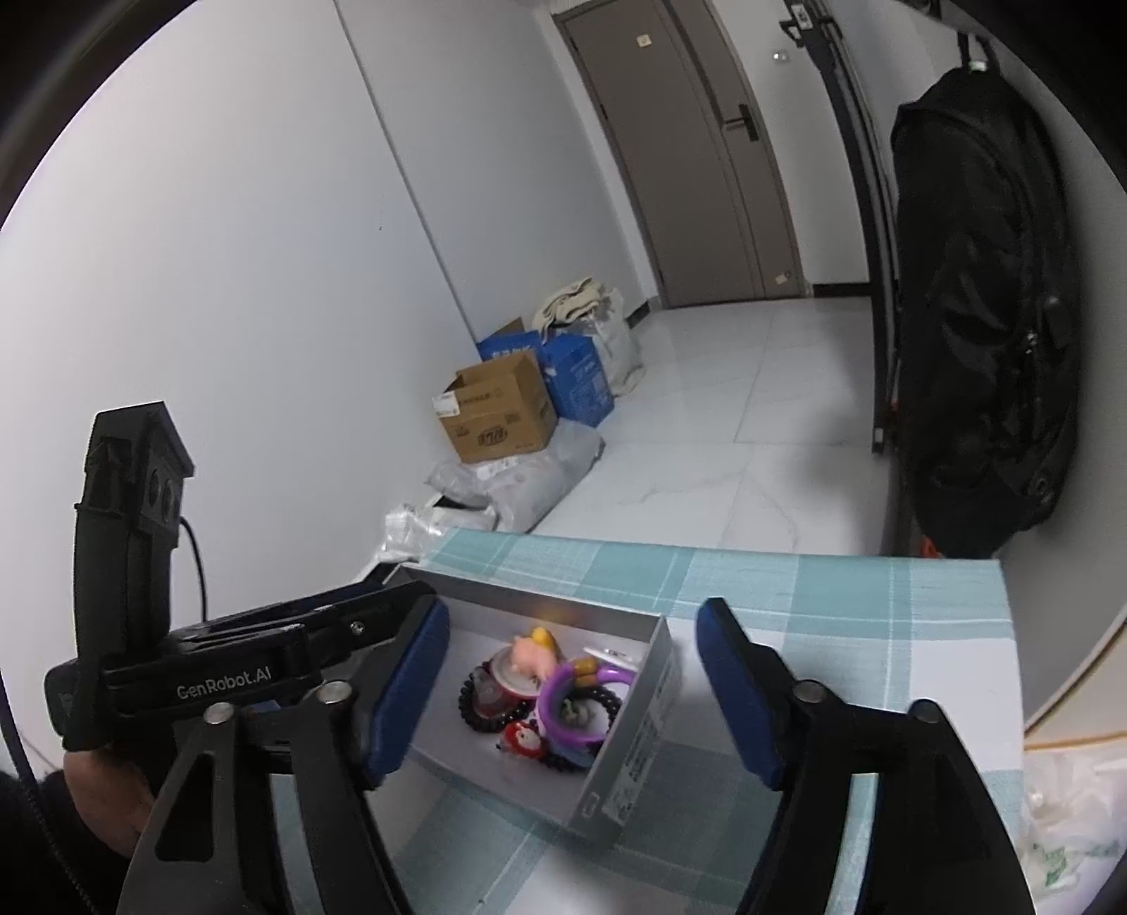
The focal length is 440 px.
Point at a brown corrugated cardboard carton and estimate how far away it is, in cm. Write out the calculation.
Location: (494, 411)
Endpoints: (445, 428), (547, 394)
Size in the image = sqrt((547 - 445)^2 + (428 - 394)^2) = 108 px
True size ≈ 29.2 cm
Distance = focal length * true size / size in the image = 440 * 29.2 / 108 = 119.0 cm
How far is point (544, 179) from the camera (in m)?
1.523
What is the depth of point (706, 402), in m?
1.321
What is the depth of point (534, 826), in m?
0.162
